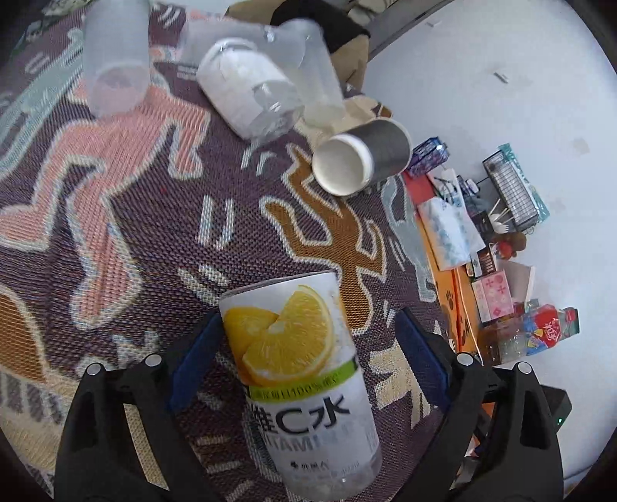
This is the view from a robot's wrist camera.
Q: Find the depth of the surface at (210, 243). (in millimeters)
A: Its depth is about 148 millimeters.
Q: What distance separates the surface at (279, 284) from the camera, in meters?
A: Approximately 0.097 meters.
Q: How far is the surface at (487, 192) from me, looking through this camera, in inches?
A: About 28.7 inches from the camera.
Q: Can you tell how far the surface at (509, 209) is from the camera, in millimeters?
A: That's 539 millimeters.
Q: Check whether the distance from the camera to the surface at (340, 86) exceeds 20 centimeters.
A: yes
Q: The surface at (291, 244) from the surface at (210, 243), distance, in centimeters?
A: roughly 6.9 centimeters
